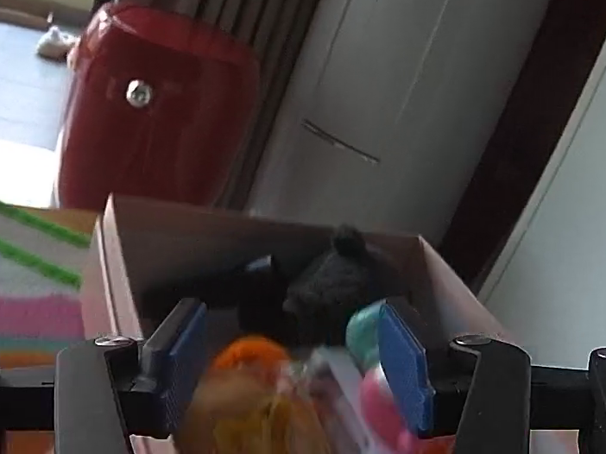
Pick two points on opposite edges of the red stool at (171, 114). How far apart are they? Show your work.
Physical size ≈ 25.0 cm
Edge pixels: (66, 102), (248, 124)
Size in the image = √((248 − 66)² + (124 − 102)²) = 183 px
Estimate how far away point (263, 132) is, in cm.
111.9
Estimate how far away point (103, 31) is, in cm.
79.3
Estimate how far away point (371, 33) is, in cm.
91.7
